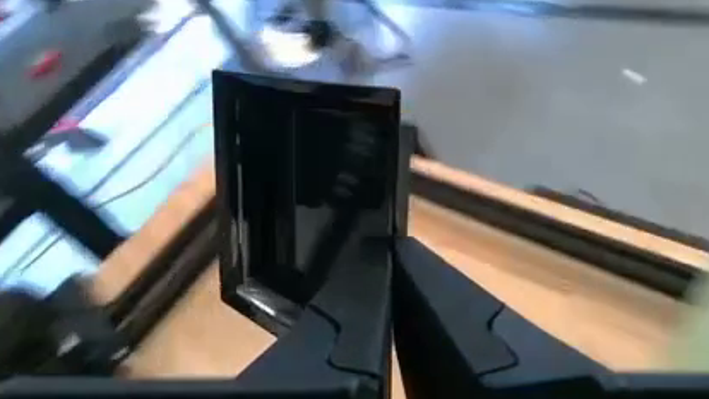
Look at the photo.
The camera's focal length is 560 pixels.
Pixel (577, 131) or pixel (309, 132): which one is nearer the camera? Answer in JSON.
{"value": "pixel (309, 132)"}
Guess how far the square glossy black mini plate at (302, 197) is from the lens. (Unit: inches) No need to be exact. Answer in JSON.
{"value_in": 5}
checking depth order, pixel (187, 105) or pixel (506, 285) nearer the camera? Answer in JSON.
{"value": "pixel (506, 285)"}
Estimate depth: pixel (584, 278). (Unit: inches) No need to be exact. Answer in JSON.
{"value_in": 17}
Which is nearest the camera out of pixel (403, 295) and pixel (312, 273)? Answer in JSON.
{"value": "pixel (403, 295)"}
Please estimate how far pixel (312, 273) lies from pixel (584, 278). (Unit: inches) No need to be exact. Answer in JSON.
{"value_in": 15}
